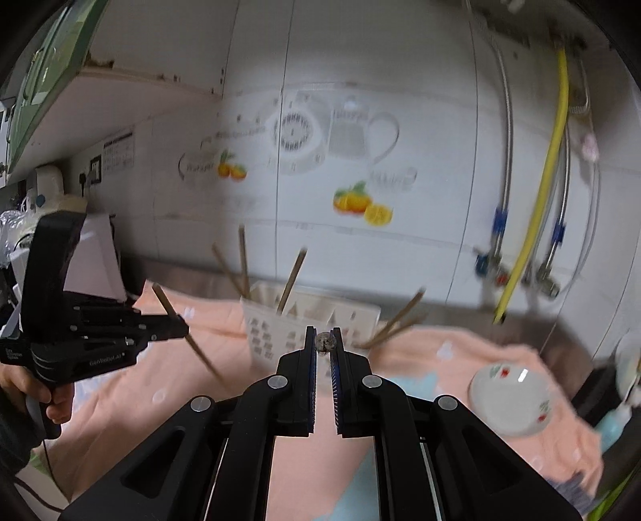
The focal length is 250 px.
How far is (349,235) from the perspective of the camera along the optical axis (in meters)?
0.413

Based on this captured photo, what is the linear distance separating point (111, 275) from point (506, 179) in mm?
865

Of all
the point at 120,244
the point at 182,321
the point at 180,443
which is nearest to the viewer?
the point at 180,443

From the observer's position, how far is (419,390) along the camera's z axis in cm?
36.7

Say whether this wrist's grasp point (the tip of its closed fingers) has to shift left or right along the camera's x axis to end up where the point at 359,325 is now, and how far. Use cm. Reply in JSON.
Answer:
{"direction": "right", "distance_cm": 5.8}

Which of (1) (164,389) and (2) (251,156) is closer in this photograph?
(1) (164,389)

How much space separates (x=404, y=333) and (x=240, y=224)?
0.367 m

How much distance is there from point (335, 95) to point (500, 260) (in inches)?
15.99

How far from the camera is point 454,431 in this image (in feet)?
0.159

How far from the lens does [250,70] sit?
322 millimetres

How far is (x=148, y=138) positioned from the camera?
40.7 centimetres

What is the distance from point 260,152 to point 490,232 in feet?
1.395

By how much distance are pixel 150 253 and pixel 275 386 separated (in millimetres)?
629

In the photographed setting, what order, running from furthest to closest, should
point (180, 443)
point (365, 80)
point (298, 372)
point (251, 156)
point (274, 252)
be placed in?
1. point (274, 252)
2. point (251, 156)
3. point (365, 80)
4. point (298, 372)
5. point (180, 443)

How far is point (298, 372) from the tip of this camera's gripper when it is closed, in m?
0.046

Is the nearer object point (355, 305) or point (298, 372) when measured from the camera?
point (298, 372)

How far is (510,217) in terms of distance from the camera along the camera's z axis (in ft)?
1.075

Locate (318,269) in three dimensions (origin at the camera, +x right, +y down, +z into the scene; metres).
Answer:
(-0.003, -0.005, 0.450)

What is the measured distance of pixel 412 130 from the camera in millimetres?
321

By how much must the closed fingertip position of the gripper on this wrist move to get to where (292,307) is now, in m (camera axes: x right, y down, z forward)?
(-0.043, 0.017, 0.249)

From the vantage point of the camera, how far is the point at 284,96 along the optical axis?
337 mm

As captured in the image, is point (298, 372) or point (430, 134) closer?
point (298, 372)

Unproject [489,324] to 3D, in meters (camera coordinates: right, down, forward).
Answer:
(0.329, 0.100, 0.387)

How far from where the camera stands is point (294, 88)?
0.328 metres

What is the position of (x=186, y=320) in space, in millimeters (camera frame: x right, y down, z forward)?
(-288, 103, 472)

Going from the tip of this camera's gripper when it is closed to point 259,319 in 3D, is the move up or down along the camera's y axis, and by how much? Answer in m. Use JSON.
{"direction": "down", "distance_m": 0.029}

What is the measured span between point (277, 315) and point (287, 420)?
26.2 cm
